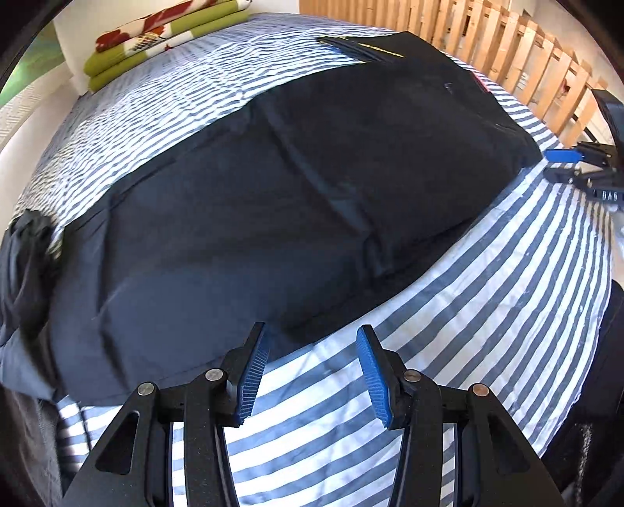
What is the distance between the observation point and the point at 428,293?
6.85 inches

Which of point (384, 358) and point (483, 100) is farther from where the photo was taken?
point (483, 100)

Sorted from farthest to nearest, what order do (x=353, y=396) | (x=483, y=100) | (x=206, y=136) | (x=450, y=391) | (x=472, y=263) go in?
(x=483, y=100) → (x=206, y=136) → (x=472, y=263) → (x=353, y=396) → (x=450, y=391)

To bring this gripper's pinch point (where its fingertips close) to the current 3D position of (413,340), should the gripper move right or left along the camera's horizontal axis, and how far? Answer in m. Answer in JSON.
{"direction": "right", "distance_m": 0.075}

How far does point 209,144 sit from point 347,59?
13.52 inches

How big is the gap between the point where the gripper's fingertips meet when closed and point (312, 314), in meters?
0.039

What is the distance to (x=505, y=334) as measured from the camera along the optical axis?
6.23 inches

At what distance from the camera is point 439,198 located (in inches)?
7.95

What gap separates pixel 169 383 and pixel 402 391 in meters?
0.169

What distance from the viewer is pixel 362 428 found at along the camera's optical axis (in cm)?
13.8

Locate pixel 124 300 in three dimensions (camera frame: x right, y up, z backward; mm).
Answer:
(-172, -32, -168)

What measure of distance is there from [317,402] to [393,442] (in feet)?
0.218

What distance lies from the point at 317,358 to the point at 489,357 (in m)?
0.146

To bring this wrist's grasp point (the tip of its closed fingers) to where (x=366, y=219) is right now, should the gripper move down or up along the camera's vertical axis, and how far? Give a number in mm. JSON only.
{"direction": "up", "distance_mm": 73}

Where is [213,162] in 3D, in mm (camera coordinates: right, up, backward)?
(-105, 108, -222)

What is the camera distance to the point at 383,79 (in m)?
0.273

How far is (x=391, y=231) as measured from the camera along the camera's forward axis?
19.0 cm

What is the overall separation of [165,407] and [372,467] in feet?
0.494

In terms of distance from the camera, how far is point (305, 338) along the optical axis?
0.162 m

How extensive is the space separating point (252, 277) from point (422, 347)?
0.455 feet

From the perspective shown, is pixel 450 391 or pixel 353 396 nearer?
pixel 450 391

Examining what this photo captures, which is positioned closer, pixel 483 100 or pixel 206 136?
pixel 206 136

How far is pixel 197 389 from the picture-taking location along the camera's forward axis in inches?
2.56

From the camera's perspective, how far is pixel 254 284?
17.5 cm

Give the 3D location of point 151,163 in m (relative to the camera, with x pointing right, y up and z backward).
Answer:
(-0.191, 0.120, -0.219)

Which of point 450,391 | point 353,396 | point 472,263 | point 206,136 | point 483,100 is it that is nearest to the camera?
point 450,391

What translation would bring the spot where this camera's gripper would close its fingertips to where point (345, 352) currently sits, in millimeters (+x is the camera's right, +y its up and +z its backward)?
(23, -26, -29)
